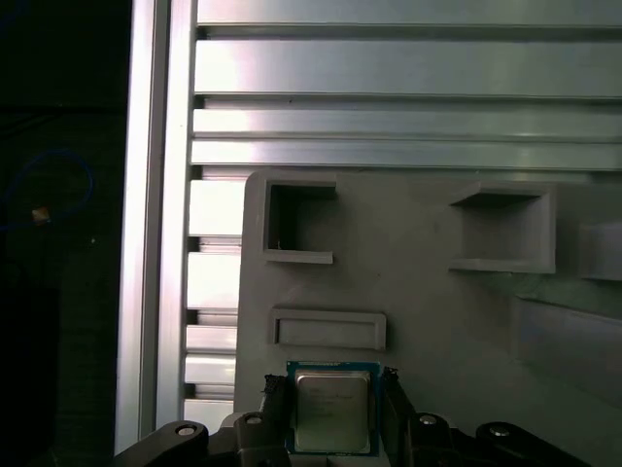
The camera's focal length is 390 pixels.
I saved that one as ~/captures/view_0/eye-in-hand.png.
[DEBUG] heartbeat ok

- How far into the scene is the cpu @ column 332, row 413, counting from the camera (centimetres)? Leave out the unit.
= 14.6
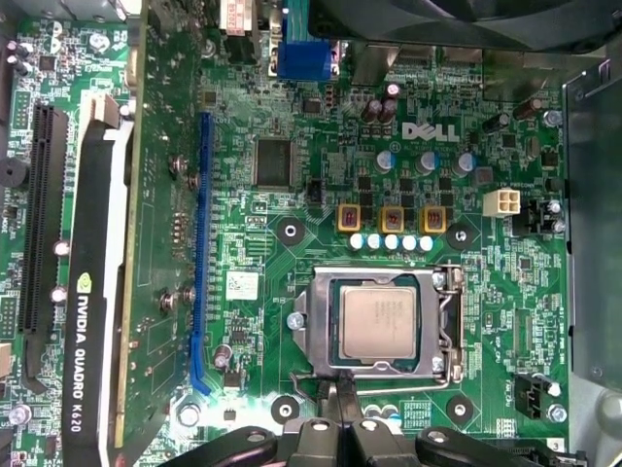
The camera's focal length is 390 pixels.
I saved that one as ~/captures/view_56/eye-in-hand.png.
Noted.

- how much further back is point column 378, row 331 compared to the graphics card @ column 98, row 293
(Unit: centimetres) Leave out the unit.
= 7.0
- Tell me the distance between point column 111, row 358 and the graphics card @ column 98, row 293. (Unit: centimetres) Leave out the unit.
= 1.6
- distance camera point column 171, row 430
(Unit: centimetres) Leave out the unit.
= 15.7
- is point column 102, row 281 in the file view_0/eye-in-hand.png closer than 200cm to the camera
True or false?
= True.
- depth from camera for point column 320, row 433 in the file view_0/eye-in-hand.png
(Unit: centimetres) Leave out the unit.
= 14.6
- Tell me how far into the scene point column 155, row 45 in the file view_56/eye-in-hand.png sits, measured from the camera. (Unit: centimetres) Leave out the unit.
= 10.0
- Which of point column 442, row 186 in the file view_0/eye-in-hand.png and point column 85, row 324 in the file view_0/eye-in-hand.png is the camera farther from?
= point column 85, row 324 in the file view_0/eye-in-hand.png
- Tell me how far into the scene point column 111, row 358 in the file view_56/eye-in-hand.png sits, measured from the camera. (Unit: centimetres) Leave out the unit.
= 8.9
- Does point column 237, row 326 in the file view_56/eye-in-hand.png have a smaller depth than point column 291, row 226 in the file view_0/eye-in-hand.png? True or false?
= True.
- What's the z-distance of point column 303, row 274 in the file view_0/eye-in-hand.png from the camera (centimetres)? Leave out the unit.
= 20.4
